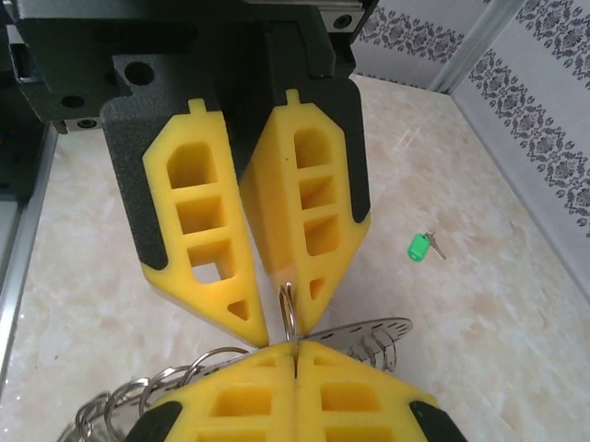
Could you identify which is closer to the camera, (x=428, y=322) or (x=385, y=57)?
(x=428, y=322)

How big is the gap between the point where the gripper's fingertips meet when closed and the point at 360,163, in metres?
0.06

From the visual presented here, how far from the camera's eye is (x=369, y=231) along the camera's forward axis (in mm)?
465

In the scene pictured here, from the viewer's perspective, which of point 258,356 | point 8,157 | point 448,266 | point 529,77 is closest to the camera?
point 258,356

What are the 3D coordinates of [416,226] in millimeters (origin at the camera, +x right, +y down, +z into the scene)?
(168, 2, 503)

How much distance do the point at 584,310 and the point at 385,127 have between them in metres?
0.41

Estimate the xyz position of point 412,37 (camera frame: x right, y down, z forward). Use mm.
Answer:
(242, -388, 742)

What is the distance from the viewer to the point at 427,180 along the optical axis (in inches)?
22.75

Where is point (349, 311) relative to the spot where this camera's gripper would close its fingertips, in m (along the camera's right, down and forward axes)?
(0.058, 0.057, 0.293)

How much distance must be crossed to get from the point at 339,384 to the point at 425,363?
35.6 cm

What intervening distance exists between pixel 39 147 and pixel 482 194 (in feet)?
2.06

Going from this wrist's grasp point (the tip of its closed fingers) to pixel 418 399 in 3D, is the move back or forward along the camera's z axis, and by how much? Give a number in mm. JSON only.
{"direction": "back", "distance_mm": 29}

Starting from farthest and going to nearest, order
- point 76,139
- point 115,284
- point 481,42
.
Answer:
point 481,42, point 76,139, point 115,284

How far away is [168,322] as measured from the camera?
0.32m

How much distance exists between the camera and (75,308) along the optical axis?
296 millimetres

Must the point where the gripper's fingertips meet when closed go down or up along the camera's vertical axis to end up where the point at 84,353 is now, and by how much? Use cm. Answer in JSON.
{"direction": "down", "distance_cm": 6.5}

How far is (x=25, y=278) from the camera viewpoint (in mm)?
297

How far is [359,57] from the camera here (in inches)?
29.70

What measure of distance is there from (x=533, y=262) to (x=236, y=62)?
0.59m

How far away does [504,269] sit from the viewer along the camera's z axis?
1.688 ft

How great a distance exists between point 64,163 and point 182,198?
0.36m

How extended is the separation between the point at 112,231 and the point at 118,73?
0.30 m

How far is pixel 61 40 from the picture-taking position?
0.08 m

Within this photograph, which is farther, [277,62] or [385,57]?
[385,57]

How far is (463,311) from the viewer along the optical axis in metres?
0.44

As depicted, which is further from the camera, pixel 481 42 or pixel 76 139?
pixel 481 42

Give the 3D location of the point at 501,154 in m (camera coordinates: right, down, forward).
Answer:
(0.413, -0.141, 0.718)
